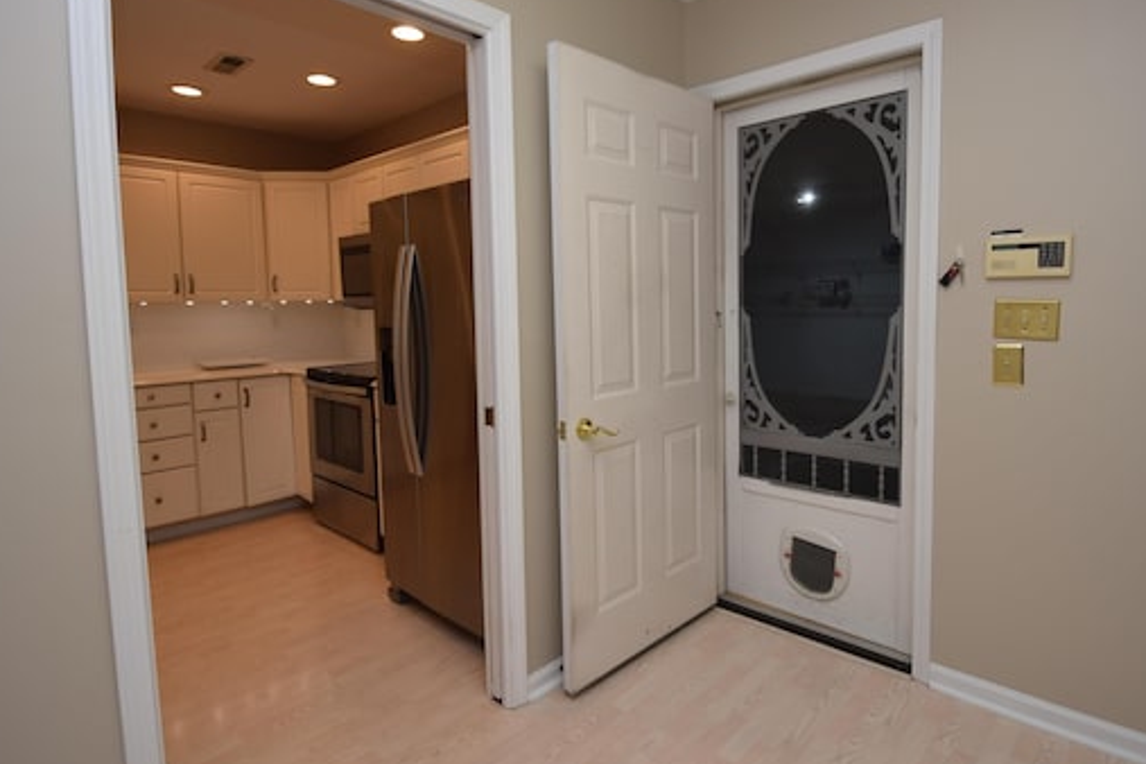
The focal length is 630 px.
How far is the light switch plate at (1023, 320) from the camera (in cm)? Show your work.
Edges: (992, 320), (1061, 320)
Real size ≈ 21.1 cm
Apparent size = 1061 − 992 = 69 px
Depth = focal length × real size ÷ apparent size = 630 × 21.1 ÷ 69 = 192.7 cm
